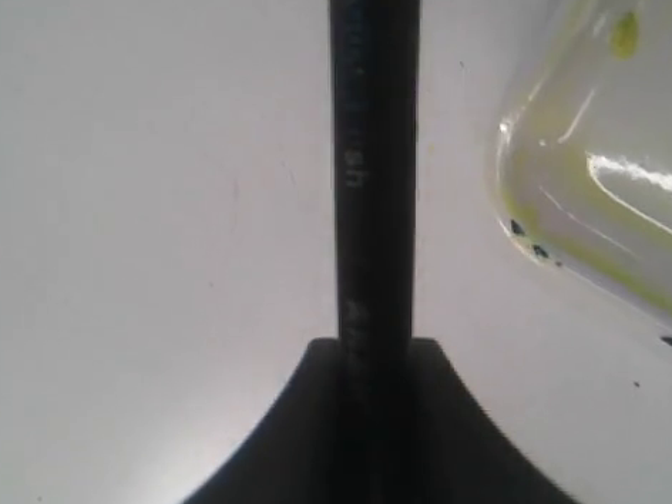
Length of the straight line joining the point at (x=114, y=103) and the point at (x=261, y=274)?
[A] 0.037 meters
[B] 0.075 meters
B

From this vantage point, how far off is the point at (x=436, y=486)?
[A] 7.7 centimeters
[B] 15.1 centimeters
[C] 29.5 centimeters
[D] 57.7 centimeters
A

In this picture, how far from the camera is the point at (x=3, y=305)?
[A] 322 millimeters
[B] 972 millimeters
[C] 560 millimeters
A

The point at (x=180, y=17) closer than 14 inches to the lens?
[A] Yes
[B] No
A

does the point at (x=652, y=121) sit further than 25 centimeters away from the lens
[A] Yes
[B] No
B

